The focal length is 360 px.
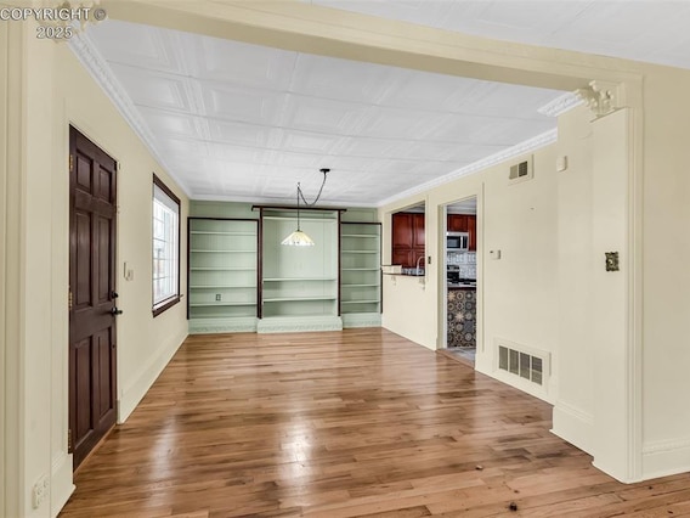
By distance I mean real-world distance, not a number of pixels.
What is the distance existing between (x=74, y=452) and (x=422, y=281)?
15.9ft

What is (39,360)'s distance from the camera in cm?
157

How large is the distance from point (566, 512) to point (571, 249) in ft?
5.80

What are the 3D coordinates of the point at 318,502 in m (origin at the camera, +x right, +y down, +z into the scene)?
(-0.15, 1.36, 2.01)

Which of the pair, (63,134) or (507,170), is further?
(507,170)

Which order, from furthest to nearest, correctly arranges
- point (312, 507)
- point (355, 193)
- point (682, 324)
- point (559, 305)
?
point (355, 193) → point (559, 305) → point (682, 324) → point (312, 507)

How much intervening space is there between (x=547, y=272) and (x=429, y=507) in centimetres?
243

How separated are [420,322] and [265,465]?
4055mm

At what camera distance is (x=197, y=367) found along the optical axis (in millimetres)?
4568

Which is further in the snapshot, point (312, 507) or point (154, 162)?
point (154, 162)

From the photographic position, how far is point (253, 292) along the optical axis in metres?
7.17

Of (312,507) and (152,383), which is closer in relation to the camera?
(312,507)

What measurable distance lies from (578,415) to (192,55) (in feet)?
11.9

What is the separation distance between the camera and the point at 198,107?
290cm

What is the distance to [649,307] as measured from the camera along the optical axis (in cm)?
227

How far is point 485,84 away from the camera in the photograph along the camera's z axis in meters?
2.52

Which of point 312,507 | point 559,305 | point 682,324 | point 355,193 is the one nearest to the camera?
point 312,507

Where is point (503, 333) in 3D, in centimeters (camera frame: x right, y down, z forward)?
(181, 85, 412)

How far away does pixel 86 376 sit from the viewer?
2376 millimetres

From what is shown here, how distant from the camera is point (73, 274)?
84.9 inches

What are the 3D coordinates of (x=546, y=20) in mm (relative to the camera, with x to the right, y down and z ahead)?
(1035, -1230, 1865)

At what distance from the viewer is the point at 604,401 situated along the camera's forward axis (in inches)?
92.6

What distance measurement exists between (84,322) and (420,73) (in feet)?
8.94
